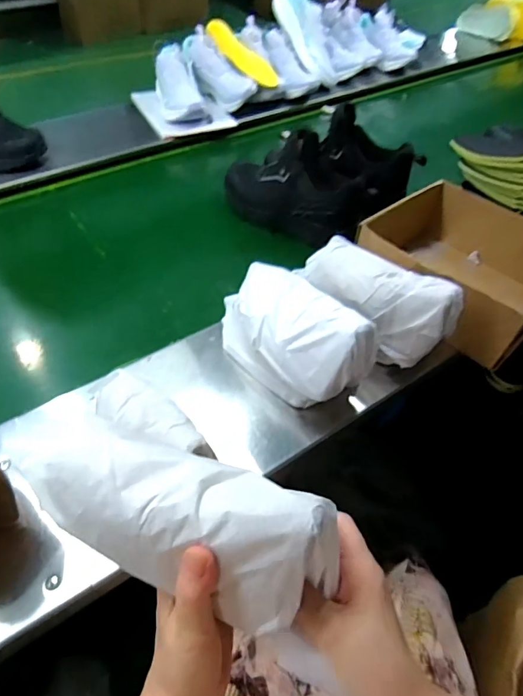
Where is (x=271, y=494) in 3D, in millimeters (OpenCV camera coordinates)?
(6, 89, 259)

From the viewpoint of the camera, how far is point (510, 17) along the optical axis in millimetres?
1487

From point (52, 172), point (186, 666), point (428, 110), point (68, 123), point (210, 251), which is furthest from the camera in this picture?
point (428, 110)

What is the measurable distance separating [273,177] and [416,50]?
2.732 feet

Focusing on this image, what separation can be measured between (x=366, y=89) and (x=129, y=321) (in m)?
1.071

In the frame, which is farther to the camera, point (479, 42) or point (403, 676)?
point (479, 42)

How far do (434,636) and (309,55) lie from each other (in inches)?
49.41

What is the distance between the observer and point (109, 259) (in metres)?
0.767

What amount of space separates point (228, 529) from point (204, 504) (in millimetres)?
20

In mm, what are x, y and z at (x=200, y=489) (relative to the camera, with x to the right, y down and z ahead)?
(-38, 86, 260)

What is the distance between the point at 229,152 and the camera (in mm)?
1145

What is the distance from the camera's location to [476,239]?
78.4cm

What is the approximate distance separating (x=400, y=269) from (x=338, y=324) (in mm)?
140

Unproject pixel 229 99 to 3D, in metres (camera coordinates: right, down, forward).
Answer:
(-0.080, -0.587, 1.085)

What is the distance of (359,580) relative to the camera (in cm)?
27.5

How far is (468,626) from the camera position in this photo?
76.0 centimetres

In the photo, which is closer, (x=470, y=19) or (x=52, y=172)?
(x=52, y=172)

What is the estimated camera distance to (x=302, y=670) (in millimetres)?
257

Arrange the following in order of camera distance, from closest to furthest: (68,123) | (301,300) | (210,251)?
(301,300) → (210,251) → (68,123)

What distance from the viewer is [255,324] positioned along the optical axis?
554 mm

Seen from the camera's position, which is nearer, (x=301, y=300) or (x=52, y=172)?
(x=301, y=300)

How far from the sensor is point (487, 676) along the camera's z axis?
638 mm

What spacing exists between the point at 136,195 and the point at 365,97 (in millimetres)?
793
